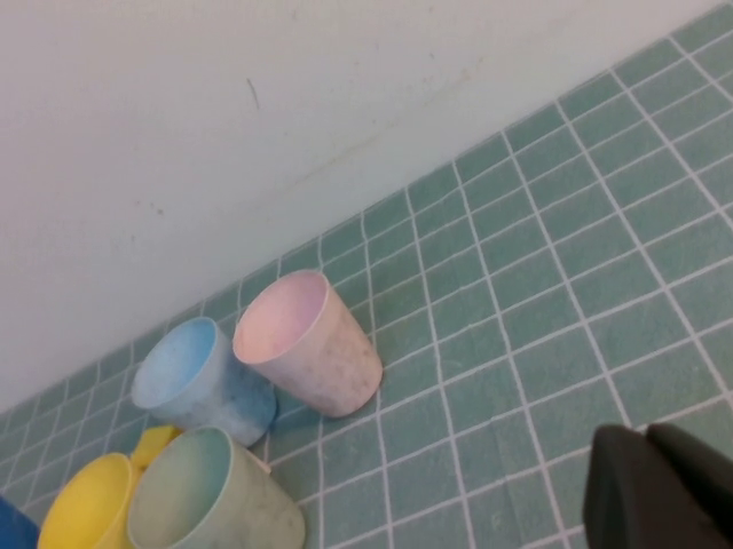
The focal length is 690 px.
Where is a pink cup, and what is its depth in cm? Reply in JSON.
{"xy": [308, 343], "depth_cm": 41.0}
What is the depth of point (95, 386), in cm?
69.3
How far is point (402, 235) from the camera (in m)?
0.553
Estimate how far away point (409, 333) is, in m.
0.473
